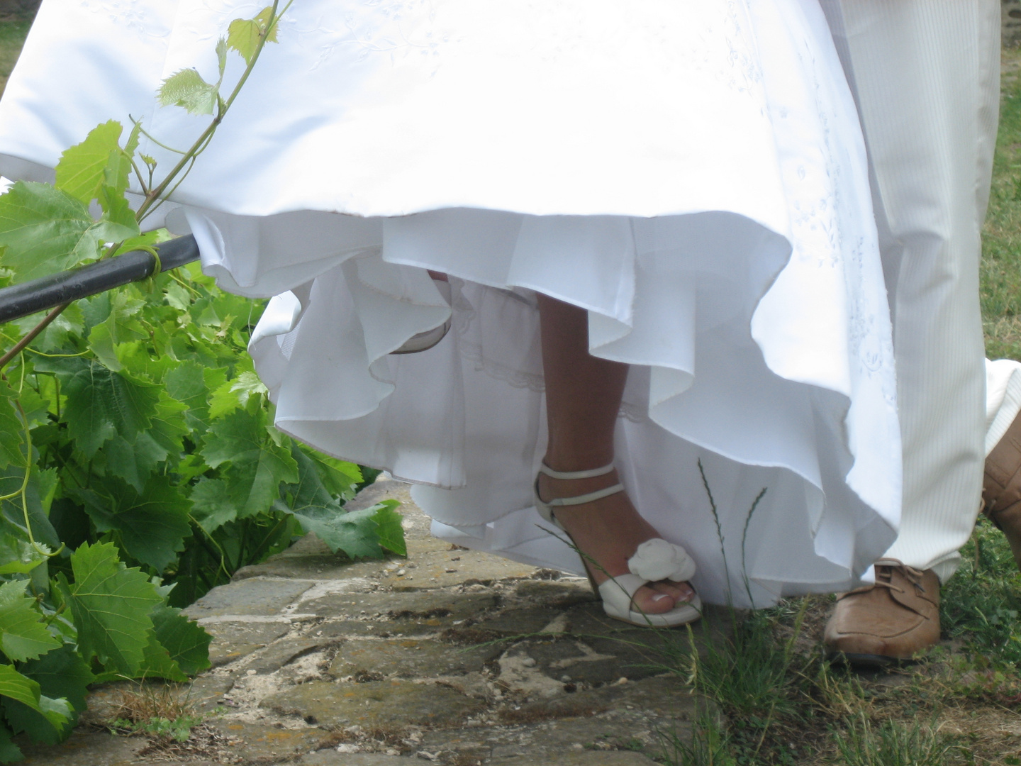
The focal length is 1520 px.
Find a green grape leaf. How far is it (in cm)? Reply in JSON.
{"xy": [109, 607], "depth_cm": 127.5}
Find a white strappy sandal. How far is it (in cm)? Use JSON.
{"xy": [640, 563], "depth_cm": 148.4}
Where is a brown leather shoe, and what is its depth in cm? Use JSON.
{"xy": [886, 617], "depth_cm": 145.5}
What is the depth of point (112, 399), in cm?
146.2
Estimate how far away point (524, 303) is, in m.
1.579
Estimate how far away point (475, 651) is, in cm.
147.0
